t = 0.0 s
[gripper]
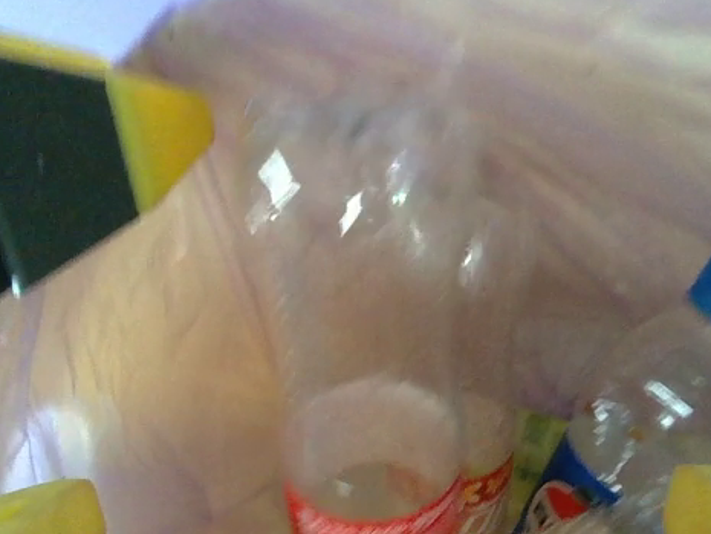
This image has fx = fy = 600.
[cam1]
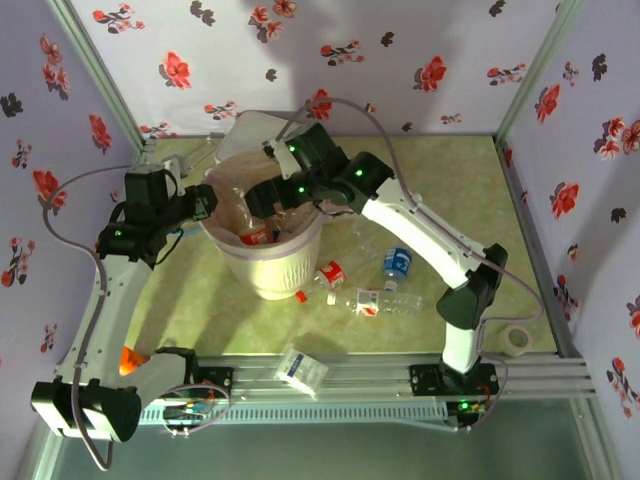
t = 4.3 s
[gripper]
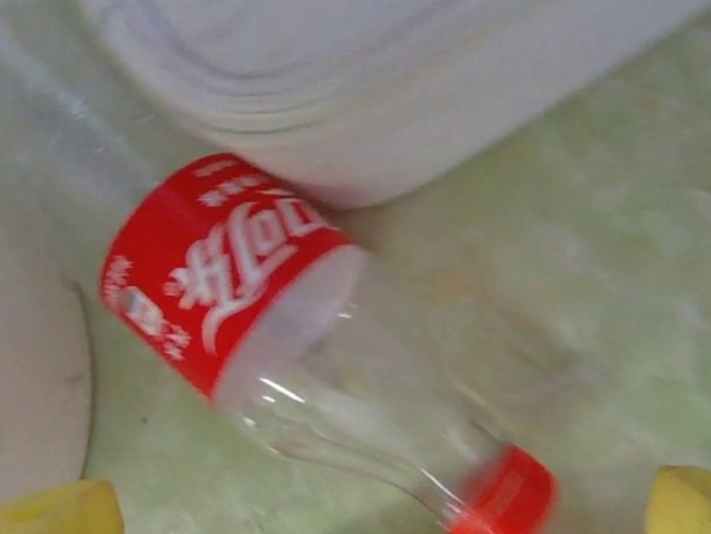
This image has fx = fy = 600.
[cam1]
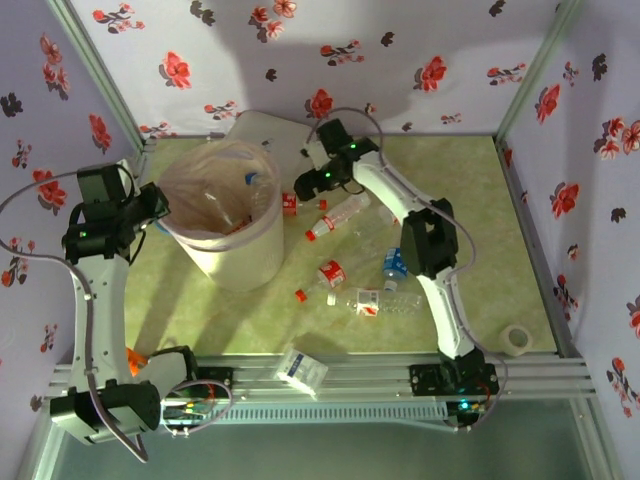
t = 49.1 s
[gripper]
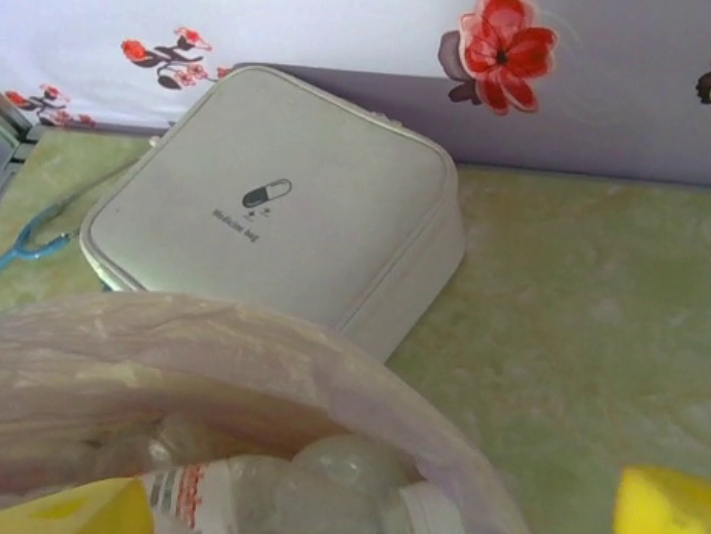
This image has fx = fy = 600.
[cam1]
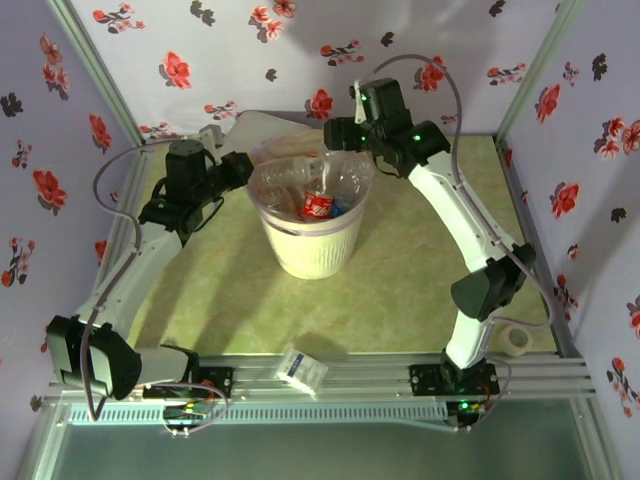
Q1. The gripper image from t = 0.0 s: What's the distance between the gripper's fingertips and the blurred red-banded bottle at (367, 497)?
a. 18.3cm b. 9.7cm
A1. b. 9.7cm

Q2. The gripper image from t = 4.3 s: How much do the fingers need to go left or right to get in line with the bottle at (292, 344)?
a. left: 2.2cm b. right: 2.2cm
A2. a. left: 2.2cm

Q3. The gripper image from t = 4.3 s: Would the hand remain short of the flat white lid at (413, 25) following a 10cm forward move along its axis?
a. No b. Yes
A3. a. No

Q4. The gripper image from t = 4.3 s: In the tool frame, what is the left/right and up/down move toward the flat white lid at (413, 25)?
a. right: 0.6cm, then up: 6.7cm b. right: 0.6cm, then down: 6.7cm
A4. a. right: 0.6cm, then up: 6.7cm

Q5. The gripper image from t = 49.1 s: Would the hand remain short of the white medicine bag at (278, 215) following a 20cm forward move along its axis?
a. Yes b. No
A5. a. Yes

